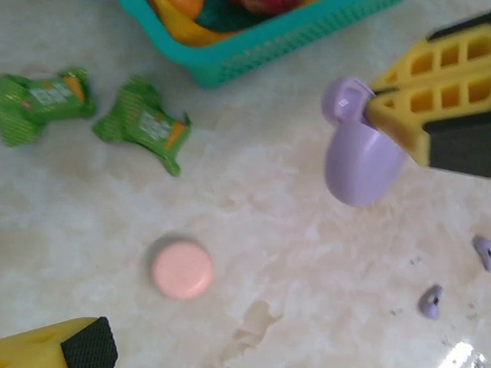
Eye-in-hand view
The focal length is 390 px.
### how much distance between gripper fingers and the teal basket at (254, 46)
25.3 cm.

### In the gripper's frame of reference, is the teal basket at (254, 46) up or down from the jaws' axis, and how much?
Up 4.6 cm.

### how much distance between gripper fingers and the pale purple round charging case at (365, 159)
7.9 cm.

